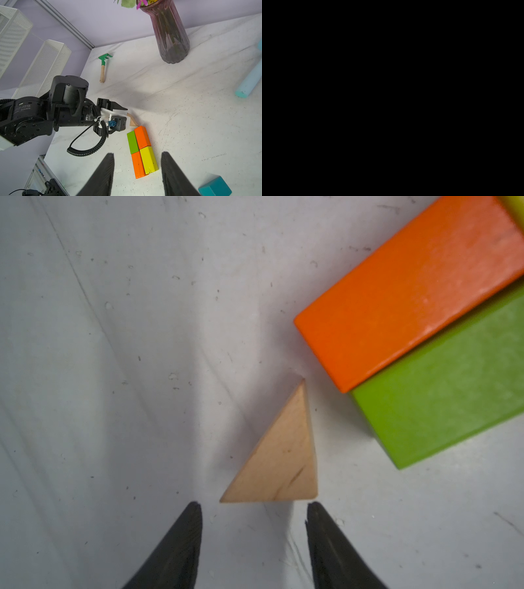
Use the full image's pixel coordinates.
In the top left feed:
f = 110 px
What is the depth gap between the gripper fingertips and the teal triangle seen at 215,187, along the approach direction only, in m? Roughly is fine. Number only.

0.06

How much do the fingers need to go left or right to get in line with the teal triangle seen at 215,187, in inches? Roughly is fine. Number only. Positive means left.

-6

